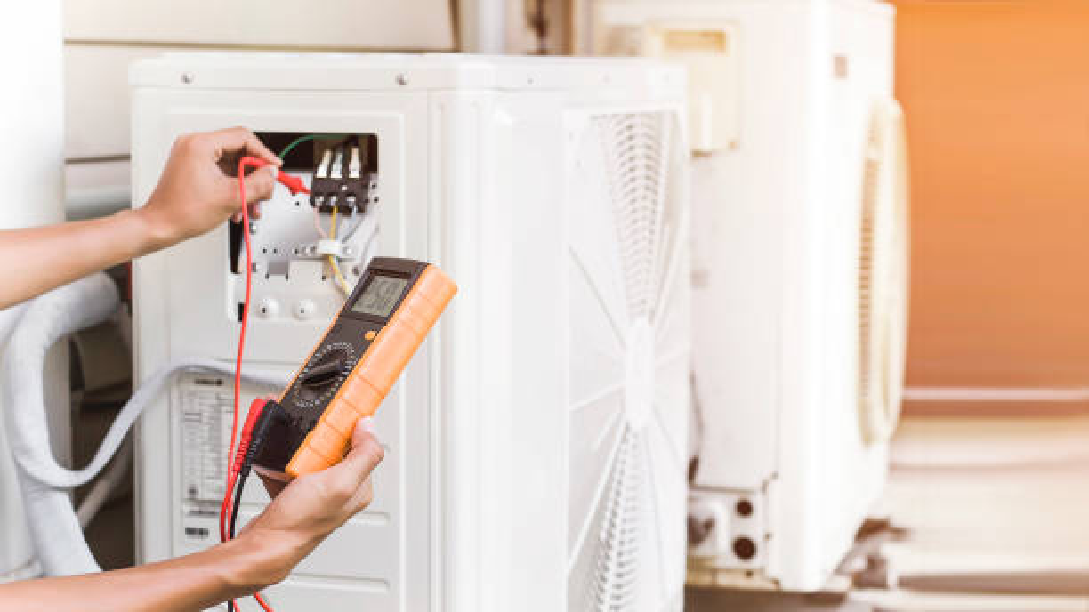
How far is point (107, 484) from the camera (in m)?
1.935
